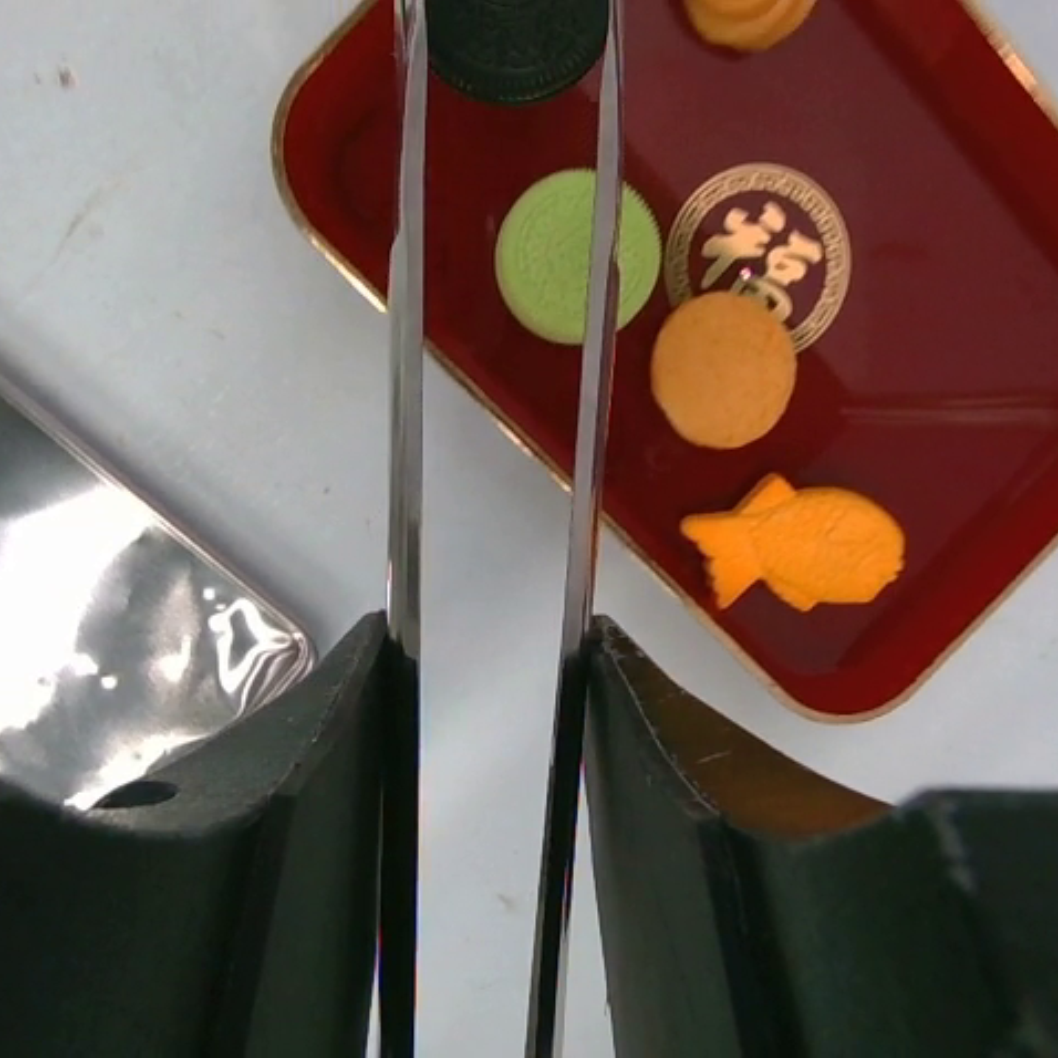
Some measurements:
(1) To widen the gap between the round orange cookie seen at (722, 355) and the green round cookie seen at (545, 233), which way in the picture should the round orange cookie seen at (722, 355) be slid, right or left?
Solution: right
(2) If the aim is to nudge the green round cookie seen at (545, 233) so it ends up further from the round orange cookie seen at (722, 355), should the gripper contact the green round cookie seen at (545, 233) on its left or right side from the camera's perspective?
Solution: right
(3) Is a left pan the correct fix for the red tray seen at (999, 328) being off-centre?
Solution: no
